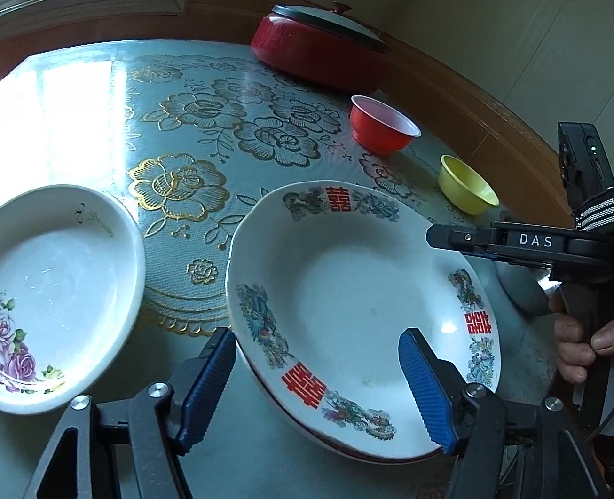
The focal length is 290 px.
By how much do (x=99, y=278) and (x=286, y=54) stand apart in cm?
54.5

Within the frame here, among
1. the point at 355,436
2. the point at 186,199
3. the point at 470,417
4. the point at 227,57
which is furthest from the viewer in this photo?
the point at 227,57

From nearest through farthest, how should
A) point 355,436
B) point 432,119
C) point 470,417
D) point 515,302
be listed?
point 470,417 < point 355,436 < point 515,302 < point 432,119

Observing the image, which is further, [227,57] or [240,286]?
[227,57]

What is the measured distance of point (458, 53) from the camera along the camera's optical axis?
3.419 feet

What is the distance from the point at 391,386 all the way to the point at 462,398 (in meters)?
0.100

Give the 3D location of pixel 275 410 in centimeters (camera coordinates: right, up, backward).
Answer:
(-1.9, -9.1, -14.4)

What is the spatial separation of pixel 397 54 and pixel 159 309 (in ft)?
5.751

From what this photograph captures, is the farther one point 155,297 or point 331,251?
point 331,251

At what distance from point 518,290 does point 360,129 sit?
30.4 centimetres

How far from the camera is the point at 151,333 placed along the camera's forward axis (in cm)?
14.7

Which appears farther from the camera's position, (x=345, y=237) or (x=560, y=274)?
(x=345, y=237)

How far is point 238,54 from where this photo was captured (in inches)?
22.24

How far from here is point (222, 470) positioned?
11.2cm

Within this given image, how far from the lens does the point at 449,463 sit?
0.146 metres

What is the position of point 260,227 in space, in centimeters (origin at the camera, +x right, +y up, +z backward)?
(-2.8, 1.3, -17.3)

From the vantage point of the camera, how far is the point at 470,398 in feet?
0.220

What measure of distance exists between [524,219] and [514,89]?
59.2cm

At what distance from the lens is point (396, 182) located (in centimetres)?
37.2

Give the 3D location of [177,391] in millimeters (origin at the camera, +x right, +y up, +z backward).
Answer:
(-39, -42, -73)

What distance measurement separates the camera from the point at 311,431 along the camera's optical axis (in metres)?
0.103

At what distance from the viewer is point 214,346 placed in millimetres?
97
